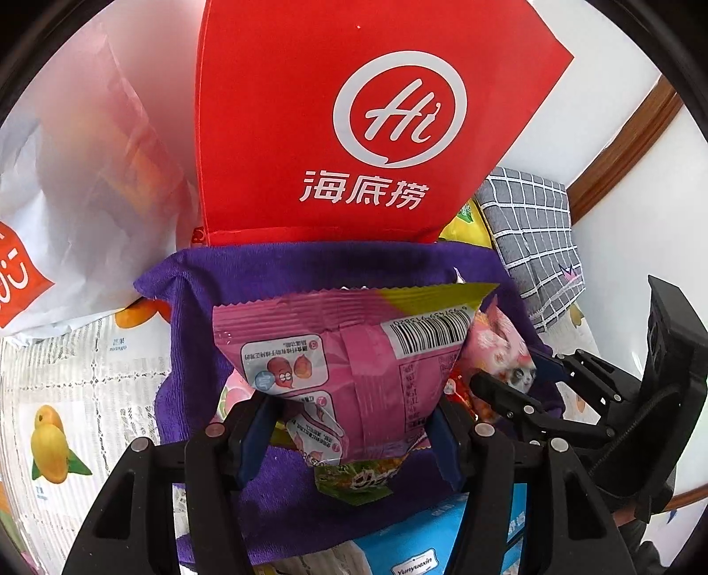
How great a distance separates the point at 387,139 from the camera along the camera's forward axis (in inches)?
5.50

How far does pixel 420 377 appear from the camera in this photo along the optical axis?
84 mm

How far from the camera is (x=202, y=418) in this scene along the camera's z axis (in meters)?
0.135

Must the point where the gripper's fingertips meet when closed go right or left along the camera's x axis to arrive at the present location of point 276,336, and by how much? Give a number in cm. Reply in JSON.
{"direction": "left", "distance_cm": 2.3}

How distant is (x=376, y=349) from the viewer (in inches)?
3.26

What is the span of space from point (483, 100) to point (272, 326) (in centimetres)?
17.8

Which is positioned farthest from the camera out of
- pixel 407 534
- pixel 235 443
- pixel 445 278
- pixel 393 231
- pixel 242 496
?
pixel 445 278

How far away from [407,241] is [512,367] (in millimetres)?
147

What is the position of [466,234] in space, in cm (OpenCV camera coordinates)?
(13.4, -8.4, 28.4)

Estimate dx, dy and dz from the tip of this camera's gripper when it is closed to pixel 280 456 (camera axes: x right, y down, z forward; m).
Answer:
(-0.045, 0.063, 0.025)

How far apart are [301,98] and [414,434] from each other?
0.519 feet

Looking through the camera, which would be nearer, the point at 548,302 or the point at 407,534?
the point at 407,534

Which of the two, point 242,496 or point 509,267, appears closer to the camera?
point 242,496

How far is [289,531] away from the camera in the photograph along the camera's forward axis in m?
0.116

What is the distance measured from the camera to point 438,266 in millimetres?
268

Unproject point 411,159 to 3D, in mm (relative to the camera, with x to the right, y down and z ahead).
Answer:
(41, -98, 159)

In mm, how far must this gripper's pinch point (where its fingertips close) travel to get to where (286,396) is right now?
50

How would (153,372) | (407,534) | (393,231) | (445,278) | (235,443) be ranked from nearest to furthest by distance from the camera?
(235,443) < (407,534) < (153,372) < (393,231) < (445,278)

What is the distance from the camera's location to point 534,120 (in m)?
0.247

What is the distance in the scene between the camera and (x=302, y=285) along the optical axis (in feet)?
0.726

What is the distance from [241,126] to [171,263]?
0.340 feet

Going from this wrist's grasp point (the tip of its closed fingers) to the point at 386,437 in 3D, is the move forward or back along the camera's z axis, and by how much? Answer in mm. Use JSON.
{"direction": "back", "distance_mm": 41}

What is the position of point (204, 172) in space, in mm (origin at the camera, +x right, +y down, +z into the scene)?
(-82, -76, 125)

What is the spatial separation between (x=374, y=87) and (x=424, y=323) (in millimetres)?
120

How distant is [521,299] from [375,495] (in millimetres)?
256

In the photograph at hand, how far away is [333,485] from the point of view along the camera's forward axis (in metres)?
0.122

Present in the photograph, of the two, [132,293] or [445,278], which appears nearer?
[132,293]
